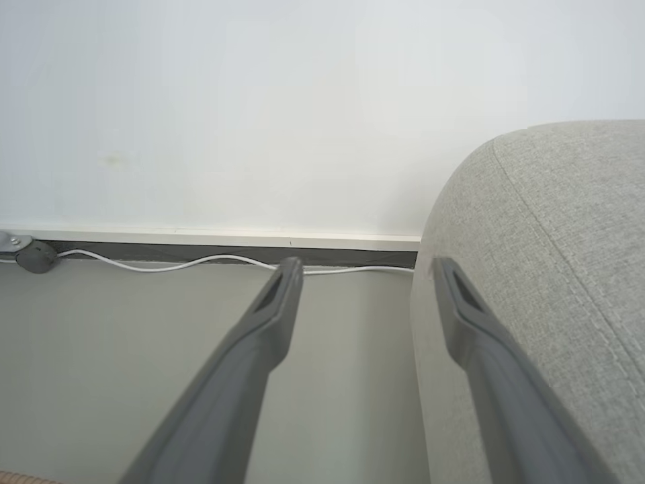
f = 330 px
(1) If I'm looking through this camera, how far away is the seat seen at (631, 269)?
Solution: The seat seen at (631, 269) appears at a camera distance of 0.128 m.
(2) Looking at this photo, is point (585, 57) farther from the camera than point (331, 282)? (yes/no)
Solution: No
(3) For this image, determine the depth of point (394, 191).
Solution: The distance between the lens and point (394, 191) is 0.489 m.
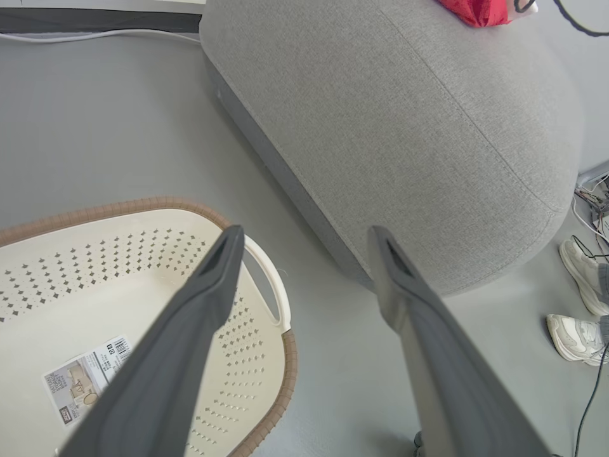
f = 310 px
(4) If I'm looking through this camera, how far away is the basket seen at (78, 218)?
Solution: The basket seen at (78, 218) appears at a camera distance of 0.232 m.
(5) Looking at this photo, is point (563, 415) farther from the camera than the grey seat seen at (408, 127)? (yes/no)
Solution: Yes
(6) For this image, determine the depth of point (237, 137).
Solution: The distance between the lens and point (237, 137) is 0.551 m.
